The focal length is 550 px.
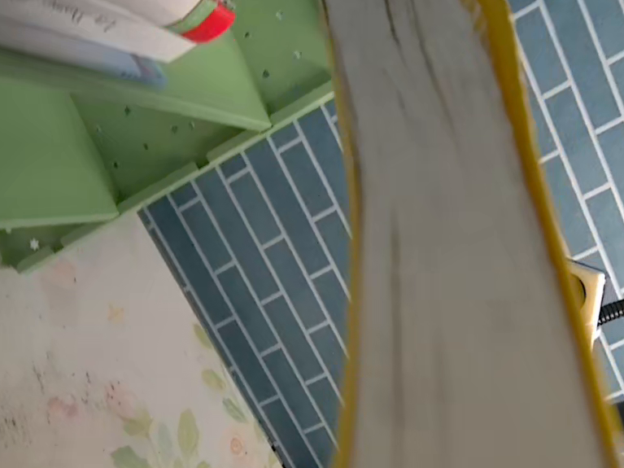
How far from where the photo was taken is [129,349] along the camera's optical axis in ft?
2.09

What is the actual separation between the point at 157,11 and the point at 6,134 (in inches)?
8.80

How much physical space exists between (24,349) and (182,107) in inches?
11.65

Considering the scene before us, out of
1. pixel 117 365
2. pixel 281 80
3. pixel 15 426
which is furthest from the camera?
pixel 117 365

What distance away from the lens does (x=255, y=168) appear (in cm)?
77.4

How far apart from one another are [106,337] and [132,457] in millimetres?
118

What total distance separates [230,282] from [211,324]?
0.223 ft

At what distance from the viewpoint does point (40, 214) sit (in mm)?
444

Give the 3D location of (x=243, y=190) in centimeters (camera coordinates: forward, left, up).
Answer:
(78.5, 8.1, 5.1)

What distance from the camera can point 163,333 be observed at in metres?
0.69

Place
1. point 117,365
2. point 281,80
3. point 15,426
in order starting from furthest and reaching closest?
point 117,365 → point 15,426 → point 281,80

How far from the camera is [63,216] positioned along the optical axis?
462 millimetres

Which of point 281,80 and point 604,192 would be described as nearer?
point 281,80

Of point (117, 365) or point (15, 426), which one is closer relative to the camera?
point (15, 426)

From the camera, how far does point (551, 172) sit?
2.106ft

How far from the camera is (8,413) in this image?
1.645 ft

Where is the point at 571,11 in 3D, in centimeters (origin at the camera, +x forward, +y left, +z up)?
(60.8, -30.3, 24.3)

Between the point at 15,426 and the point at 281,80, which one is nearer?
the point at 281,80

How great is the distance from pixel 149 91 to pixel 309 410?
0.58m

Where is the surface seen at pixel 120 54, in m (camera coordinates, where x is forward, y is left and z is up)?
(0.305, 0.086, 0.079)

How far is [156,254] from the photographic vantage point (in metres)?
0.75

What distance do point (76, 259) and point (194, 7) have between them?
41.5 cm

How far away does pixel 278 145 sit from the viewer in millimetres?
758
